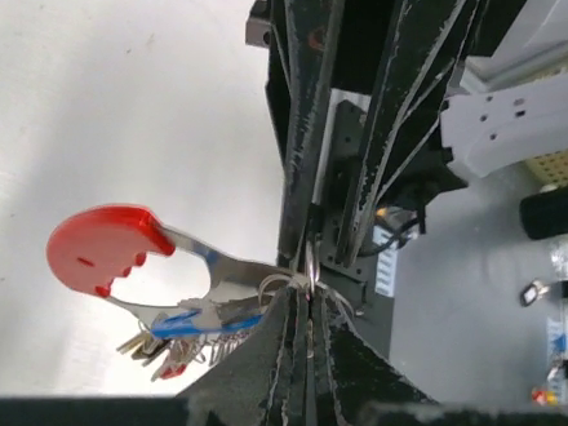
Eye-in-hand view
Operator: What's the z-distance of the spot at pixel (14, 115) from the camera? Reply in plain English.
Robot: The depth at the spot at pixel (14, 115) is 41.3 centimetres.
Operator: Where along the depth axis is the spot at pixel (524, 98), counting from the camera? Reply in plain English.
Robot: The image puts the spot at pixel (524, 98) at a depth of 46.5 centimetres.
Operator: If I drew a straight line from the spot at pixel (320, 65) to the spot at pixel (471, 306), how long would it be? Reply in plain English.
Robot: The direct distance between the spot at pixel (320, 65) and the spot at pixel (471, 306) works out to 61.1 centimetres.
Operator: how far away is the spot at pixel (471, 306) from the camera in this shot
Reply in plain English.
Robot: Looking through the camera, the spot at pixel (471, 306) is about 69.3 centimetres away.
